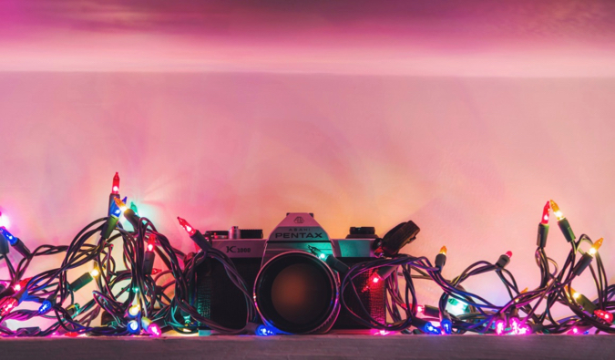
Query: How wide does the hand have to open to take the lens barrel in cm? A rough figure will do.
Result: 6
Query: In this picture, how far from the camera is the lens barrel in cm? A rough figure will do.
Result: 41
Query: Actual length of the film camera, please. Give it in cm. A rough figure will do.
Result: 14
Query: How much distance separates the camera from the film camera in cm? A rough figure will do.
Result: 41
